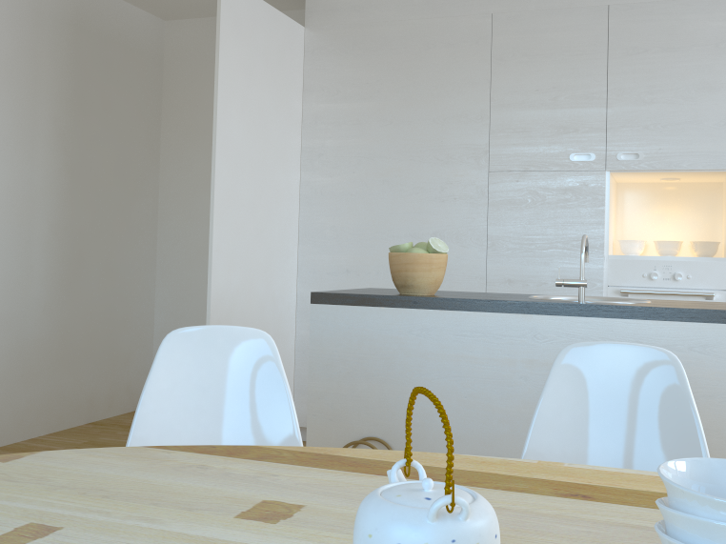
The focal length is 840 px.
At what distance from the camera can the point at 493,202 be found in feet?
14.7

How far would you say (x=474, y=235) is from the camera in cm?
450

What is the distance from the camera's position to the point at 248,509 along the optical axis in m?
1.16

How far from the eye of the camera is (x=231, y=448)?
4.96 ft

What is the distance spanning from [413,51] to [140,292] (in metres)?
2.51

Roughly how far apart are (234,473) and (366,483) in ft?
0.68

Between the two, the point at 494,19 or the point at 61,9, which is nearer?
the point at 494,19

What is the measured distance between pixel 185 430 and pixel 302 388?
9.57 feet

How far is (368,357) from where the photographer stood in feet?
9.18

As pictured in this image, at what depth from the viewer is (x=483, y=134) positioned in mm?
4481

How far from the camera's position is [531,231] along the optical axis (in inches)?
173

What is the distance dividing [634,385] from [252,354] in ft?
2.85

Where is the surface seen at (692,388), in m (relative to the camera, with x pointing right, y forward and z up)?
(0.95, 2.46, -0.34)

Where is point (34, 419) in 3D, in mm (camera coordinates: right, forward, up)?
(-1861, 4833, -835)

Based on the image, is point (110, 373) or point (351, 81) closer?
point (351, 81)

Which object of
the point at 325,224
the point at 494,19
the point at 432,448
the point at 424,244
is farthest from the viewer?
the point at 325,224

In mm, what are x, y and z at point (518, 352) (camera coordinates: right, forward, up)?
(483, 2628, -250)

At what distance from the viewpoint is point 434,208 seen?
4.58 metres

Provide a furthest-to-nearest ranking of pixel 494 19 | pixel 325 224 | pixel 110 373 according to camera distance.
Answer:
pixel 110 373, pixel 325 224, pixel 494 19

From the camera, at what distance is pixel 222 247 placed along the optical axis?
4041 mm

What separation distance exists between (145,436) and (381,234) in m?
2.89

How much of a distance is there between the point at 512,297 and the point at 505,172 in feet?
5.63

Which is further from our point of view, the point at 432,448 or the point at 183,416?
the point at 432,448
